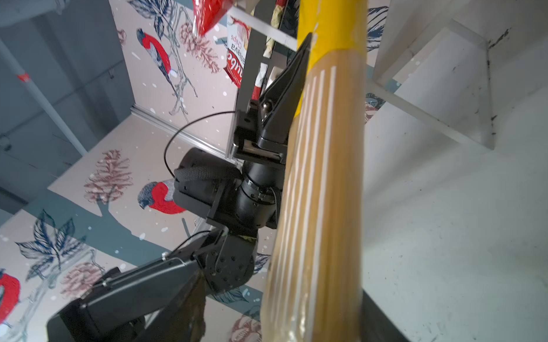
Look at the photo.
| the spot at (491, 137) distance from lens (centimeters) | 24 |
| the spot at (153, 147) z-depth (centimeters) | 93 |
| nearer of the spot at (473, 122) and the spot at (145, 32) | spot at (473, 122) |
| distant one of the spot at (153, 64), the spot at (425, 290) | spot at (153, 64) |
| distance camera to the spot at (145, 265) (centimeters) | 27 |
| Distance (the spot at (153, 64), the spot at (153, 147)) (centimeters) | 35 |
